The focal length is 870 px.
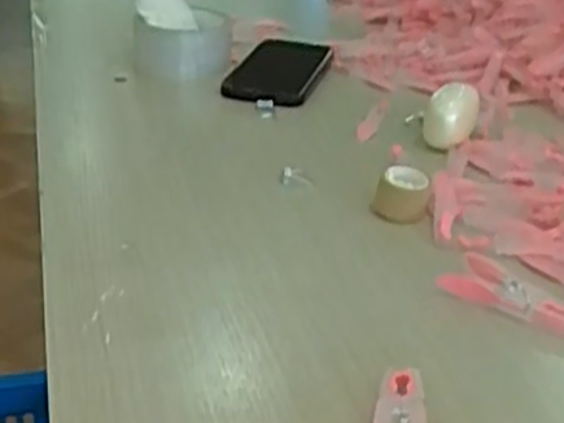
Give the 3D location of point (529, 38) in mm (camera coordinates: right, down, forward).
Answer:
(257, -179, 906)

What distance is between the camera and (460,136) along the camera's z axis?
0.712 meters

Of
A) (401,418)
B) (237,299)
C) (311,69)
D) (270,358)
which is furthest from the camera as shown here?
(311,69)

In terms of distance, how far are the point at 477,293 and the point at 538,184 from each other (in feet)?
0.597

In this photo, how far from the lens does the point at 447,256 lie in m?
0.530

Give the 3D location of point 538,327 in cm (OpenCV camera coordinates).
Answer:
(13.9, 6.3, 47.4)

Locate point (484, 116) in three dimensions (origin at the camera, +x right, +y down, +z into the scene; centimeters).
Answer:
(17.4, -8.2, 74.9)

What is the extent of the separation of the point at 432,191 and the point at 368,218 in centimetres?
4.7

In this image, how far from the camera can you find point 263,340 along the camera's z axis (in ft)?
1.481

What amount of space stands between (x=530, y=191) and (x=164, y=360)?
1.085ft

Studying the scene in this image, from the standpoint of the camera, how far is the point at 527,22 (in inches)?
37.21

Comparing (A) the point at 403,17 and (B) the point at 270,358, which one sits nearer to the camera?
(B) the point at 270,358

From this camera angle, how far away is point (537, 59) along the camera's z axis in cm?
85.9

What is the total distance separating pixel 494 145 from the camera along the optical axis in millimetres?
699

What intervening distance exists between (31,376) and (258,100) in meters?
0.370

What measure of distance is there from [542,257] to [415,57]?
39.6 cm

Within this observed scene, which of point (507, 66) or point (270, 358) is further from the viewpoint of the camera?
point (507, 66)

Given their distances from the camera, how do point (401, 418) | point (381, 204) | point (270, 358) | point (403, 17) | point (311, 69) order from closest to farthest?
point (401, 418), point (270, 358), point (381, 204), point (311, 69), point (403, 17)

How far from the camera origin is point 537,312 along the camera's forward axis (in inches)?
19.02

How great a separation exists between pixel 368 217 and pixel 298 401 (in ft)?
0.685

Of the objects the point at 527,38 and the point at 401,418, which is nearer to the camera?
the point at 401,418

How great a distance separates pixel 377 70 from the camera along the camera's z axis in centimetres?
86.5

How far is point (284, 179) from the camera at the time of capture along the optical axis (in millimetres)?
621
